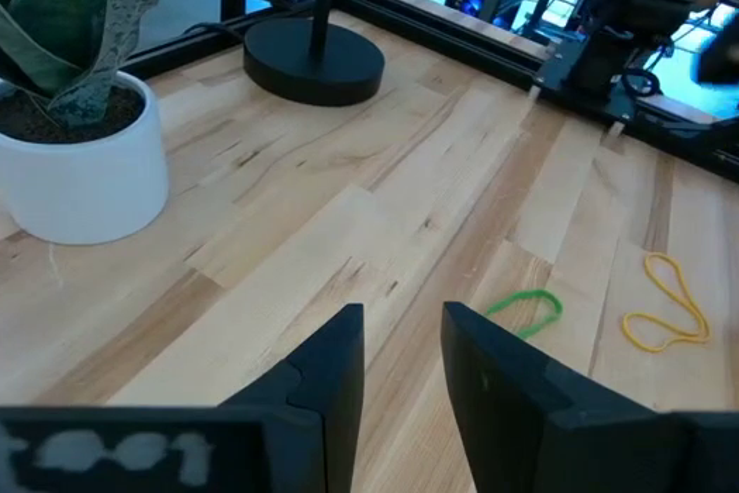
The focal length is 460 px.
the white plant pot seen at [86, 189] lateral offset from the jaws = 17.2 cm left.
